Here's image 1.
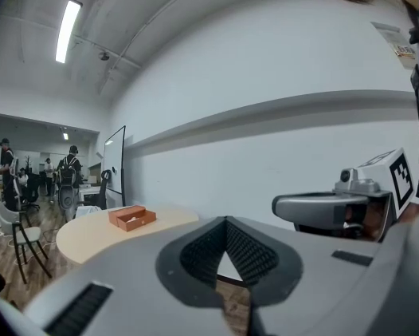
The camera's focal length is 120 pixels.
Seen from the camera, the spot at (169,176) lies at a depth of 128.2 centimeters.
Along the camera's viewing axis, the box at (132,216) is 75.2 centimeters out.
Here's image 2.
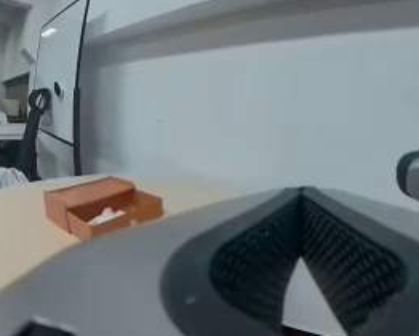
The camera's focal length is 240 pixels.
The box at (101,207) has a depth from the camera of 74.3 centimeters.
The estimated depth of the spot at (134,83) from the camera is 144.9 centimeters.
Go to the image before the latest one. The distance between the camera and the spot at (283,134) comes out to 67.5 centimeters.
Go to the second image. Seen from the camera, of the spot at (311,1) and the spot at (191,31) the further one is the spot at (191,31).
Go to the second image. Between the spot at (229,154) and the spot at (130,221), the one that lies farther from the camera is the spot at (229,154).
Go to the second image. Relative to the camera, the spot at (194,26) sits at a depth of 106.0 centimeters.
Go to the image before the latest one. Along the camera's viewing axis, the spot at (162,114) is 114.8 centimeters out.
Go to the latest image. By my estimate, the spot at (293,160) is 84.2 centimeters from the camera.
